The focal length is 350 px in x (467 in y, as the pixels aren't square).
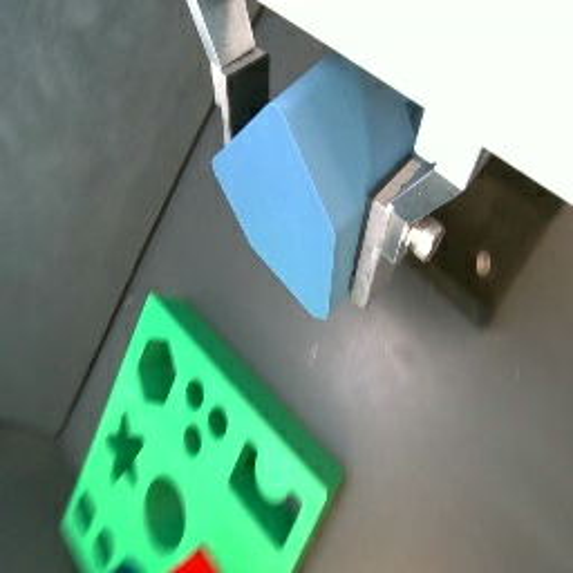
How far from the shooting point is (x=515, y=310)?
0.863 feet

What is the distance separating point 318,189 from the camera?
108 millimetres

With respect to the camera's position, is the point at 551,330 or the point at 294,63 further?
the point at 294,63

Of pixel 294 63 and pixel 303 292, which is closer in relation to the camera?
pixel 303 292

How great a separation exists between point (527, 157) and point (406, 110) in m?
0.07

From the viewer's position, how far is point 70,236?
0.41 meters

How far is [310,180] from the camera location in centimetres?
10.8

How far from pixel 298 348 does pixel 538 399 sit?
191 mm

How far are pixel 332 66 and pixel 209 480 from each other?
28.3cm

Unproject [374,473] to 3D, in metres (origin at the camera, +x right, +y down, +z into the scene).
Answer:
(0.082, 0.119, 0.299)

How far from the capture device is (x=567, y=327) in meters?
0.25

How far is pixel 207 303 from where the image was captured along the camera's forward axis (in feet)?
1.28

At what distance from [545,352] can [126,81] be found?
43.1 cm

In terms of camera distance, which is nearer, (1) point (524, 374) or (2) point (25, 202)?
(1) point (524, 374)

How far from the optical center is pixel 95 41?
0.36 metres

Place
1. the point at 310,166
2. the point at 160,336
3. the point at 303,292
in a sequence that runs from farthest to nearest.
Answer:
the point at 160,336
the point at 303,292
the point at 310,166

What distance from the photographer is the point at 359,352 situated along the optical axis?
0.31m

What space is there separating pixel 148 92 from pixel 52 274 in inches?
7.87

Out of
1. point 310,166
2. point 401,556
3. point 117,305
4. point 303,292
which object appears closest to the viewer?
point 310,166

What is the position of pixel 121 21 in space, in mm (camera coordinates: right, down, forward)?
(-163, -208, 359)

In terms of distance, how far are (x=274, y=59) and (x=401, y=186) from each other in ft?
1.04

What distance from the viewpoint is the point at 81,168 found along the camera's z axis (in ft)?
1.28

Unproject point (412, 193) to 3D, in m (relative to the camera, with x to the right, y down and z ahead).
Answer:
(0.040, -0.021, 0.105)
